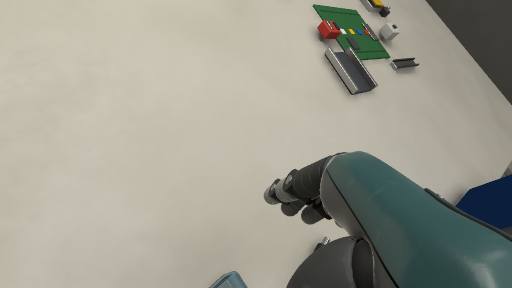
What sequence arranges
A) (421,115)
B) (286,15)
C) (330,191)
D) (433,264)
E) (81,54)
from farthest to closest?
(421,115) > (286,15) > (81,54) > (330,191) > (433,264)

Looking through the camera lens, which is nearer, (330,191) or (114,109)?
(330,191)

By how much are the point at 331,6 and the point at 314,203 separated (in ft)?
3.39

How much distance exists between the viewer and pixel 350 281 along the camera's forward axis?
0.09 m

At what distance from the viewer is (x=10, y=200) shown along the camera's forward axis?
1.074 feet

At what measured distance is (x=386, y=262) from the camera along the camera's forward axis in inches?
3.10

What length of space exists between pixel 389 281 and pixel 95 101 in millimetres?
461

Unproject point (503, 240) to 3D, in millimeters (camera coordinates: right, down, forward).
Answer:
(59, 23, 70)

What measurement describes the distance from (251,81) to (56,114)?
366 mm

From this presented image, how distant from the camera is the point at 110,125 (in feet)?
1.40

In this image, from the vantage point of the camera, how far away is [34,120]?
38.0 centimetres

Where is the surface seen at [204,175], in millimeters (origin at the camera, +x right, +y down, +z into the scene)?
(-82, 50, 466)

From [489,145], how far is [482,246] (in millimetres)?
1444

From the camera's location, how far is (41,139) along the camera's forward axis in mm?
373

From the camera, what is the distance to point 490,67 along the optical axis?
3.12 metres

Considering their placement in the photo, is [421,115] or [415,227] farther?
[421,115]

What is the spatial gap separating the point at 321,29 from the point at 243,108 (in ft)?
1.49

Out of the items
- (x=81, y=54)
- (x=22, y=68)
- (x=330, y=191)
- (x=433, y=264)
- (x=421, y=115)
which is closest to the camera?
(x=433, y=264)

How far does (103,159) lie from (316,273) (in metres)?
0.38

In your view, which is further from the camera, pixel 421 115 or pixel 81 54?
pixel 421 115

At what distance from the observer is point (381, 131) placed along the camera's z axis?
813mm

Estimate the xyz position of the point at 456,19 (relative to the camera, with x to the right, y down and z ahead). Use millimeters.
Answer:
(2214, -1375, 3239)

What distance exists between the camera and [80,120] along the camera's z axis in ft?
1.34
